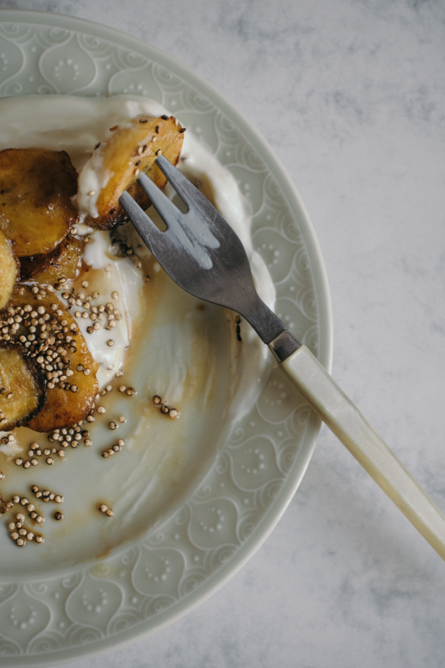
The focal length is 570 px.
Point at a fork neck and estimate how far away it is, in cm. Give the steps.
Location: (271, 330)
Edges: (250, 303), (291, 354)
Size in the image = √((291 − 250)² + (354 − 303)²) = 65 px
Actual size ≈ 2.1 cm
Distance = focal length × actual size ÷ size in the image = 570 × 2.1 ÷ 65 = 18.4 cm
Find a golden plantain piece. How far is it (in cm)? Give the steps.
Location: (126, 167)
Edges: (86, 222), (171, 116)
Size in the image = √((171 − 86)² + (222 − 116)²) = 136 px
Actual size ≈ 4.0 cm
Distance = focal length × actual size ÷ size in the image = 570 × 4.0 ÷ 136 = 16.8 cm
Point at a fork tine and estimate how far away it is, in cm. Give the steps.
Location: (142, 222)
Edges: (122, 193), (158, 245)
Size in the image = √((158 − 122)² + (245 − 193)²) = 63 px
Actual size ≈ 2.0 cm
Distance = focal length × actual size ÷ size in the image = 570 × 2.0 ÷ 63 = 18.1 cm
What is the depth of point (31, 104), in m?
0.188
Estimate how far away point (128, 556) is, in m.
0.190
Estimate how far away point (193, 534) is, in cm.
19.0
